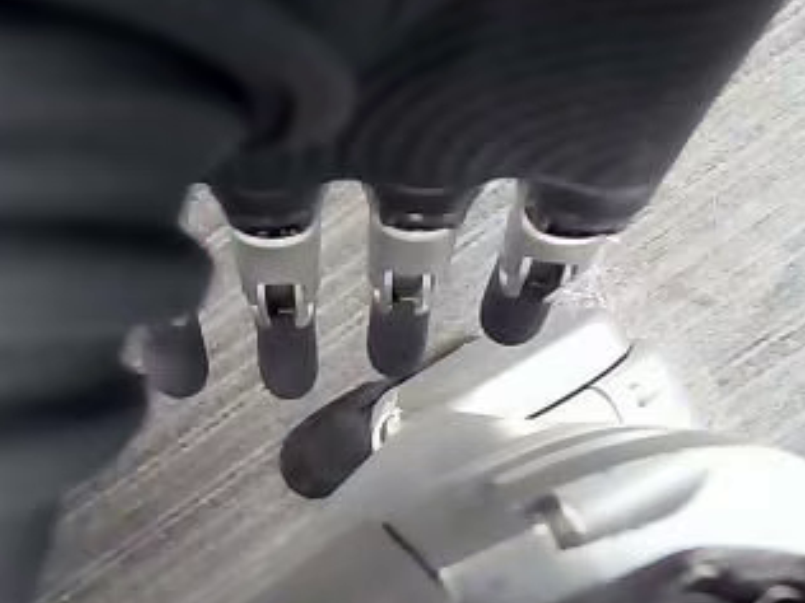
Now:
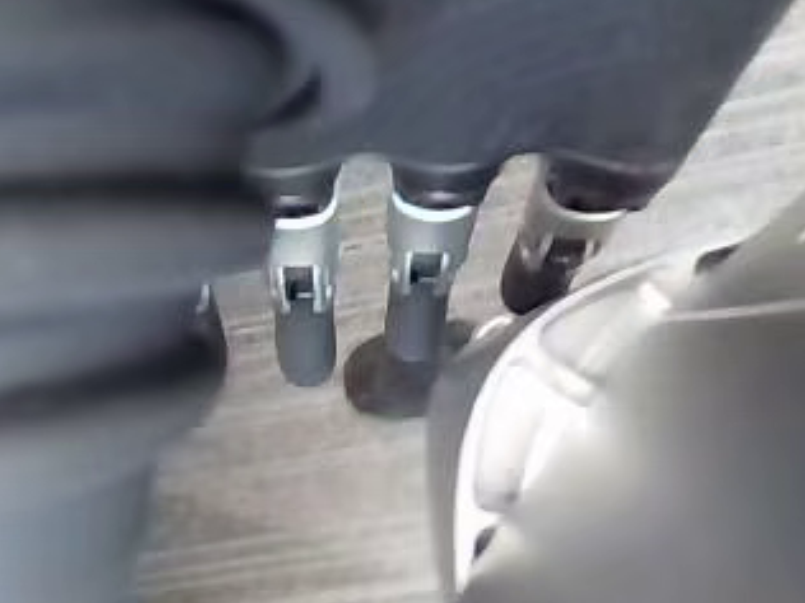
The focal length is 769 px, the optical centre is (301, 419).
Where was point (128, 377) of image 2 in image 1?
on the gripper
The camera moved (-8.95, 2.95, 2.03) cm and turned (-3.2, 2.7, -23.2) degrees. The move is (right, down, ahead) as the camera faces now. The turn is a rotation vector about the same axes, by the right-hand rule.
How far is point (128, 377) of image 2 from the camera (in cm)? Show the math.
Match in image 1: it moves with the camera, so can't triangulate
Depth by eye: about 6.1 cm
